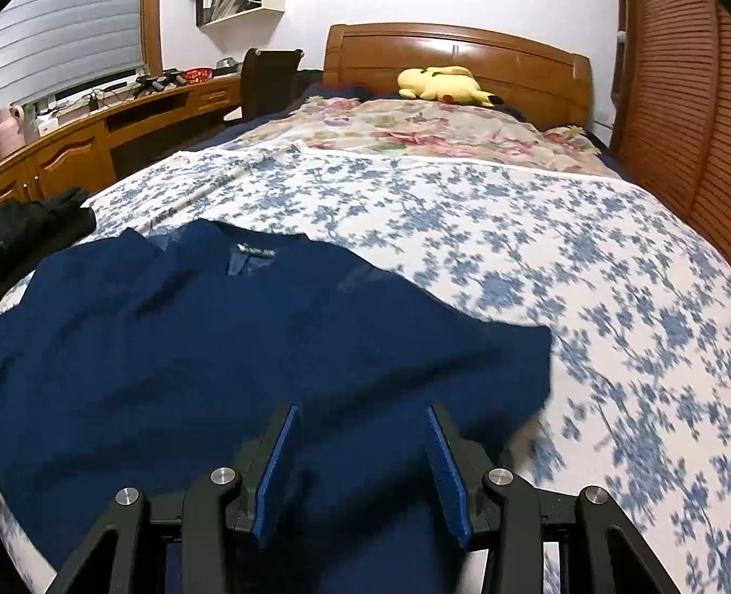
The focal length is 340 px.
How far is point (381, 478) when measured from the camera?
120 millimetres

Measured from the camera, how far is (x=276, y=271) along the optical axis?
274mm

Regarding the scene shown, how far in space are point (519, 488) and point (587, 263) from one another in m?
0.371

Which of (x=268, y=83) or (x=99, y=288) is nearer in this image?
(x=99, y=288)

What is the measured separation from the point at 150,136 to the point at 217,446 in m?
1.616

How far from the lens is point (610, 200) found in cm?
46.9

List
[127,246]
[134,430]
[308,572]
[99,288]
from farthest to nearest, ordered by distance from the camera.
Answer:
[127,246] > [99,288] > [134,430] > [308,572]

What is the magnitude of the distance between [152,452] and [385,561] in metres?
0.111

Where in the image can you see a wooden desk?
(65, 148)

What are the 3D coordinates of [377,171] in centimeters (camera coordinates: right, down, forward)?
(2.2, -22.6, 58.2)

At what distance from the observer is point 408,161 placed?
0.633 meters

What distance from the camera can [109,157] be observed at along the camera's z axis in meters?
0.974

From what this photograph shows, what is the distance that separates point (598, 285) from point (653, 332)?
0.273ft

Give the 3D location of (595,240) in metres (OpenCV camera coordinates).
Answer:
(0.312, -0.084, 0.383)

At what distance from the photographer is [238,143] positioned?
2.875 feet

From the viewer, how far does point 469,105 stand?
1.279m

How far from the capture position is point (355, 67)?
1.493m

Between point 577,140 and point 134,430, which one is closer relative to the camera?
point 134,430
